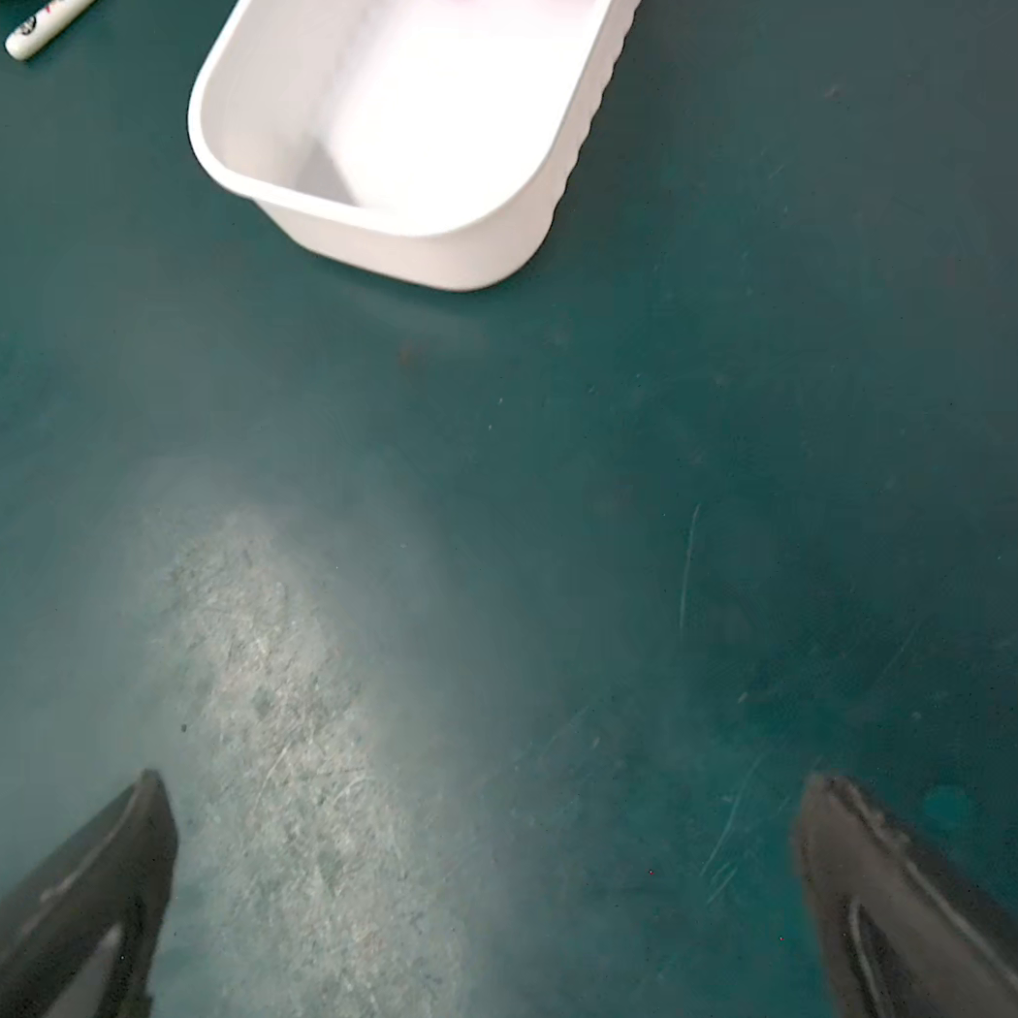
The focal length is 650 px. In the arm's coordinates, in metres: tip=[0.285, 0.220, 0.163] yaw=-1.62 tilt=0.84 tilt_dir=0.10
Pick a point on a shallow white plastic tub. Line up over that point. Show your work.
Shallow white plastic tub: at (391, 108)
Spot straight below the gripper: (547, 762)
Offset right in the picture ≈ -0.074 m
Offset up in the picture ≈ 0.304 m
Picture right, in the arm's axes = (cos(yaw), sin(yaw)) = (cos(-1.62), sin(-1.62)) = (-0.049, -0.999)
Picture up, in the arm's axes = (-sin(yaw), cos(yaw)) = (0.999, -0.049)
Move = offset right × picture right + offset up × picture up = -0.074 × (-0.049, -0.999) + 0.304 × (0.999, -0.049) = (0.307, 0.059) m
Goal = tip + move = (0.285, 0.220) + (0.307, 0.059) = (0.592, 0.279) m
Distance to move = √(0.307² + 0.059²) = 0.313 m
Lined up before the move (within 0.02 m)? 0.313 ≥ 0.02, so no
